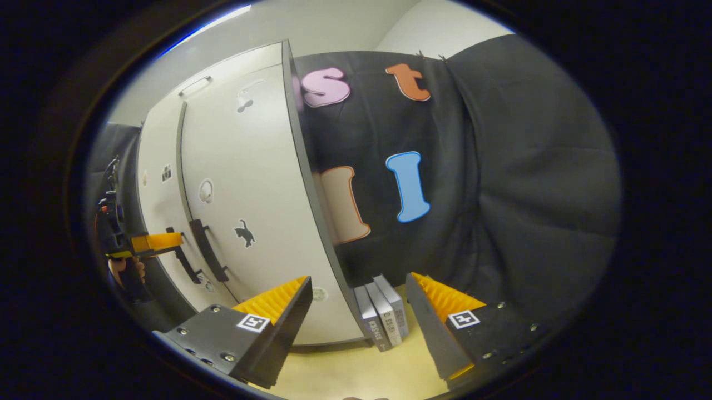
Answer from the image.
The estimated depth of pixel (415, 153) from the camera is 25.4 inches.
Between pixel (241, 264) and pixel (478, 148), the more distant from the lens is pixel (478, 148).
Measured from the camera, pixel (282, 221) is 11.1 inches away.
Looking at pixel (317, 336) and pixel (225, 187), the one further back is pixel (317, 336).
